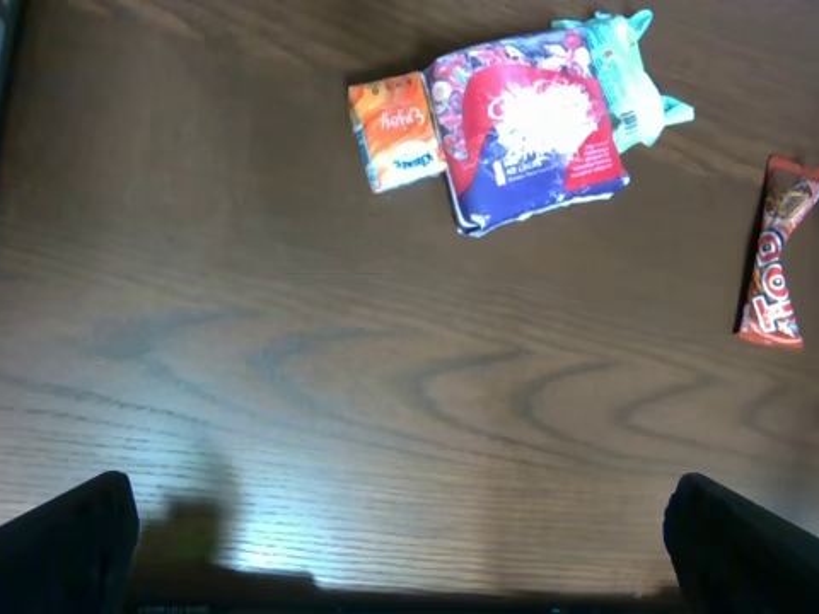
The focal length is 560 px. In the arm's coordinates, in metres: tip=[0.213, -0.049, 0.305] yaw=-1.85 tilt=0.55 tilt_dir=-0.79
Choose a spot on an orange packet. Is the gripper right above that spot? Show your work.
Orange packet: pixel (389, 104)
Where the gripper would land: (271, 359)
Gap right in the picture ≈ 0.075 m
Gap up in the picture ≈ 0.178 m
Picture right, in the arm's axes = (cos(yaw), sin(yaw)) = (cos(-1.85), sin(-1.85)) = (-0.276, -0.961)
Picture up, in the arm's axes = (-sin(yaw), cos(yaw)) = (0.961, -0.276)
Move = gap right × picture right + gap up × picture up = 0.075 × (-0.276, -0.961) + 0.178 × (0.961, -0.276) = (0.150, -0.121) m
Goal = tip + move = (0.213, -0.049) + (0.150, -0.121) = (0.363, -0.170) m
Length of the move = √(0.150² + (-0.121)²) = 0.193 m
Lined up (within 0.02 m)? 0.193 ≥ 0.02, so no
